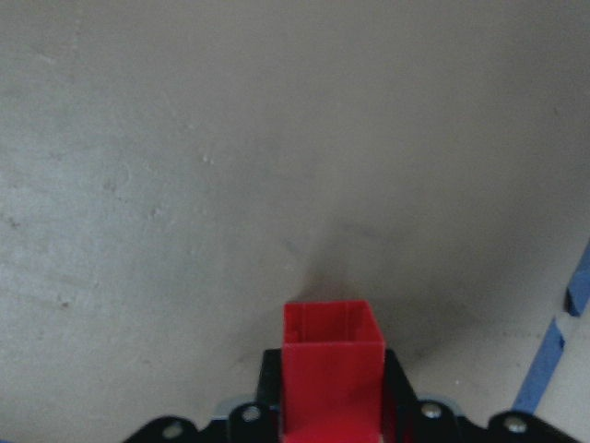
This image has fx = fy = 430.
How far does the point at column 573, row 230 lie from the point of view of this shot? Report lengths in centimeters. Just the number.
15.3

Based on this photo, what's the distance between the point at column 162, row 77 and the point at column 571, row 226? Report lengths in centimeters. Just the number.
15.0

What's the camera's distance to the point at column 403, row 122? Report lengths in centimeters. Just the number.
14.3

